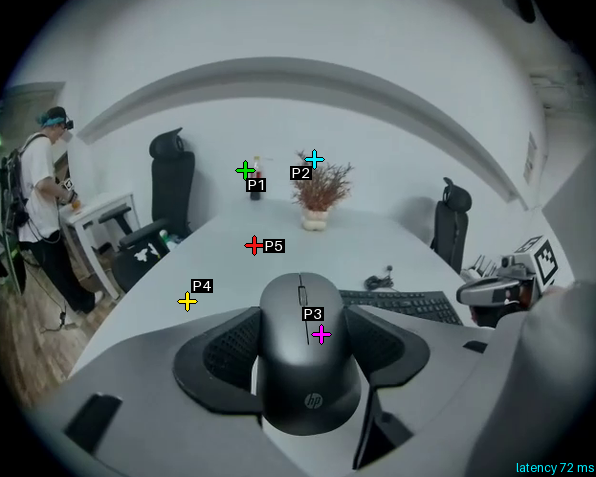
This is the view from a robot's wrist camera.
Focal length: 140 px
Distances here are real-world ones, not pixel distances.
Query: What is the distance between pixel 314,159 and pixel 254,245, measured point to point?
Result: That's roughly 606 millimetres.
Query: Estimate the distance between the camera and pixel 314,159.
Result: The camera is 744 millimetres from pixel 314,159.
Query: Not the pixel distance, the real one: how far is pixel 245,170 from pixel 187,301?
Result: Close to 763 millimetres.
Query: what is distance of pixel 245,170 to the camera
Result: The camera is 778 millimetres from pixel 245,170.
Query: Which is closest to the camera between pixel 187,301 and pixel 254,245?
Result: The nearer one is pixel 187,301.
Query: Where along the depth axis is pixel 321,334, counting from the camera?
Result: Roughly 81 millimetres from the viewpoint.
